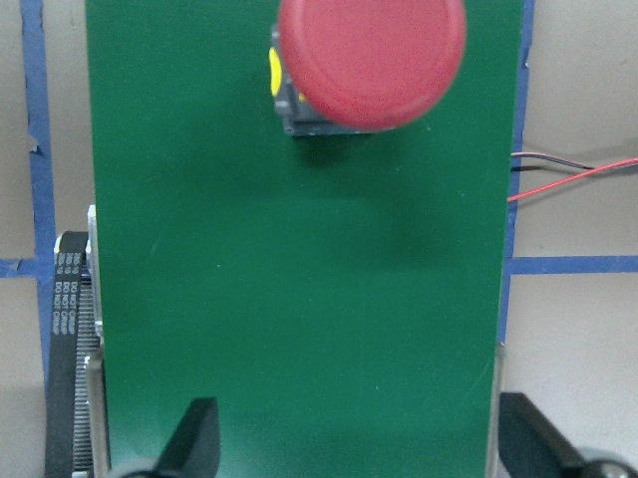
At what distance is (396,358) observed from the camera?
7.12 inches

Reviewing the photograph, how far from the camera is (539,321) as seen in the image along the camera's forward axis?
0.876ft

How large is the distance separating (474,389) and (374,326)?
0.163 ft

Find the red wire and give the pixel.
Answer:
(546, 187)

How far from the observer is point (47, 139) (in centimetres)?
22.3

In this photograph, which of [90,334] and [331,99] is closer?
[331,99]

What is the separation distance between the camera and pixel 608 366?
277mm

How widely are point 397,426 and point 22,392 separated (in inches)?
7.65

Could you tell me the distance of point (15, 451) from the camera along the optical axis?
24.5 centimetres

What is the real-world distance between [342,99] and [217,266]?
0.09 meters

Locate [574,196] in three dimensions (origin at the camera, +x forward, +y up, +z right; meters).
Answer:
(0.257, 0.024, 0.141)

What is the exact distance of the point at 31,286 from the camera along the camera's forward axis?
23.3cm

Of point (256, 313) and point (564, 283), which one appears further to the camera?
point (564, 283)

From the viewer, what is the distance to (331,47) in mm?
95

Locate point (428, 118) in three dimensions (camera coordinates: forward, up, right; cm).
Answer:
(16.8, 4.4, 3.9)

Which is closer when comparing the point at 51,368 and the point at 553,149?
the point at 51,368

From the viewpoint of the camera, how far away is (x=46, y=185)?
22.6 centimetres

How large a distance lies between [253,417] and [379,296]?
6.8 centimetres
